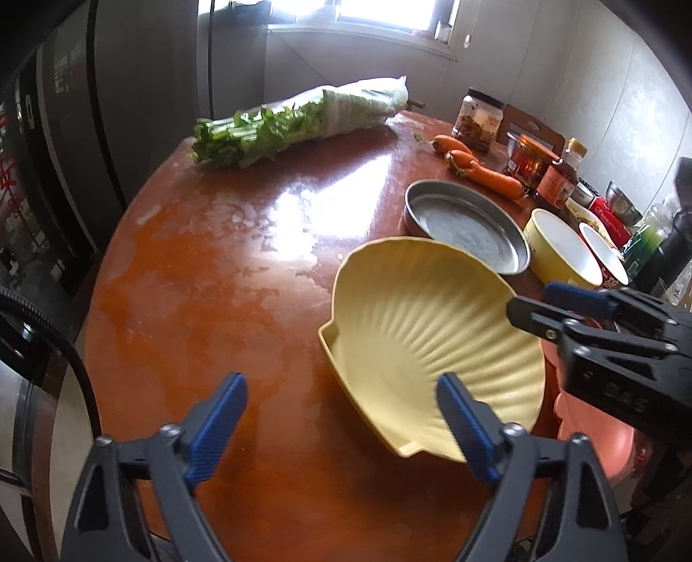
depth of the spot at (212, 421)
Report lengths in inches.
3.0in

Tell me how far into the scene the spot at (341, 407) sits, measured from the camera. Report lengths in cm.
13.4cm

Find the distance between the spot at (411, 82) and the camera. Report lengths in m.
0.931m

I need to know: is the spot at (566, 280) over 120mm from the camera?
yep

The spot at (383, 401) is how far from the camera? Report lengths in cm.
13.0cm

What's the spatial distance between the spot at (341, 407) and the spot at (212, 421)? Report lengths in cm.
7.4cm

